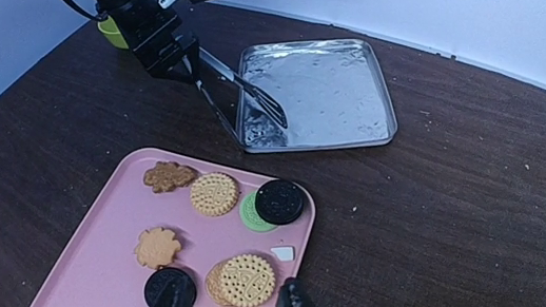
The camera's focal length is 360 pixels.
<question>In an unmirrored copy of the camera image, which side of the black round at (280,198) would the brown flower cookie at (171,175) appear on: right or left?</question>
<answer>left</answer>
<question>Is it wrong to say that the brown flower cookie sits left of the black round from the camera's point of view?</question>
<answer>no</answer>
